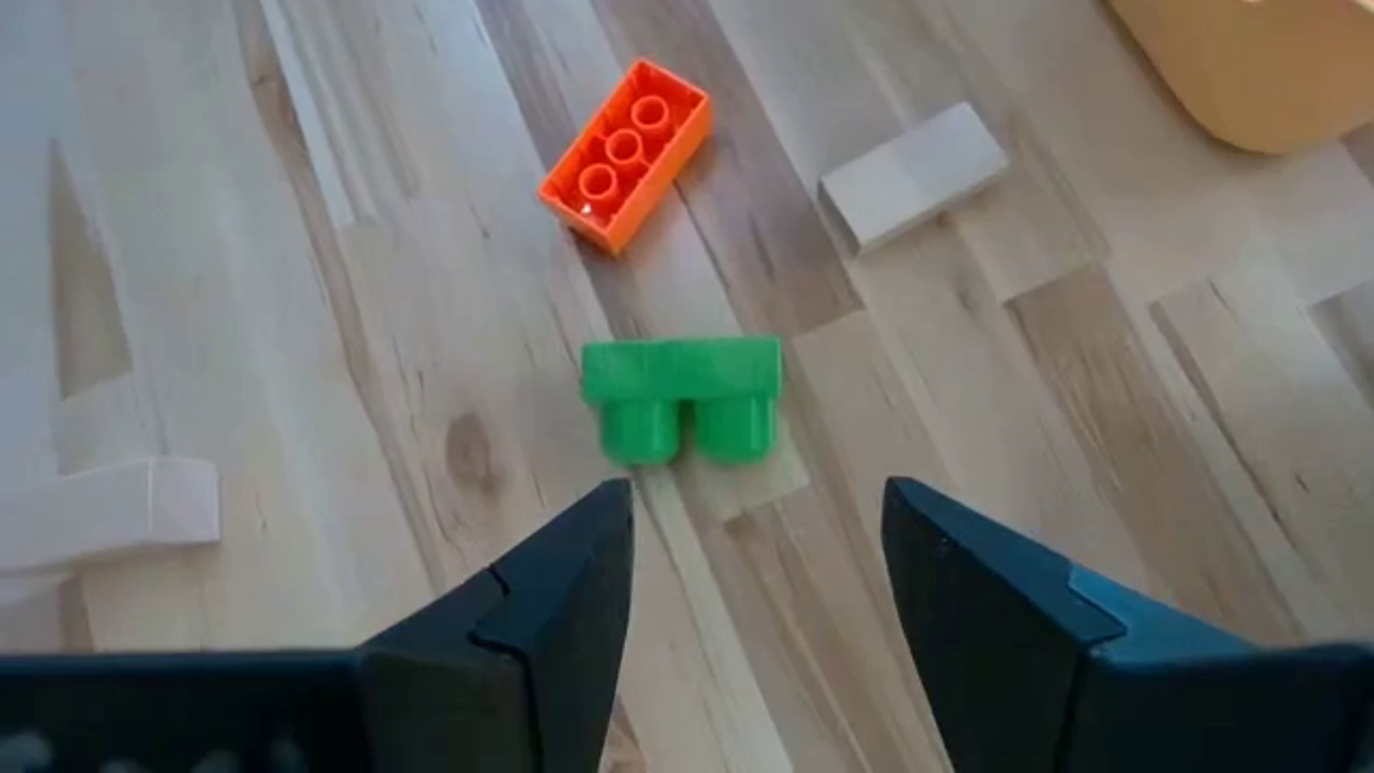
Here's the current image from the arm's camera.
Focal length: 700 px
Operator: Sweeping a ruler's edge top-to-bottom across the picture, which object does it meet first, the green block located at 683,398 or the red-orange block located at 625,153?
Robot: The red-orange block.
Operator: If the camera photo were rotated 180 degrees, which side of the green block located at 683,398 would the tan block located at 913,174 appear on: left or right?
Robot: Left.
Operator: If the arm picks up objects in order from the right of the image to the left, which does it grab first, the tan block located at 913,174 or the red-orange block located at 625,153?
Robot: The tan block.
